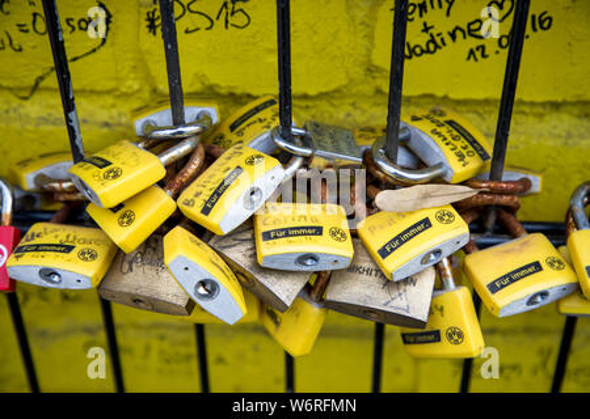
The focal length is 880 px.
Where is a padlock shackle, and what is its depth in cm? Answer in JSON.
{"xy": [404, 172], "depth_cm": 41.6}
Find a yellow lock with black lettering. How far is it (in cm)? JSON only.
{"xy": [519, 275], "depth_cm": 40.8}
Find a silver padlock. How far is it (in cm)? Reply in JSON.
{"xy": [380, 292], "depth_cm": 40.9}
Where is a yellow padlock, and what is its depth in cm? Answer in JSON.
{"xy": [126, 169], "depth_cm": 39.7}
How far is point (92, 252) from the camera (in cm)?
41.1
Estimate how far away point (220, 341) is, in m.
0.626
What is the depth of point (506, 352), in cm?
60.7
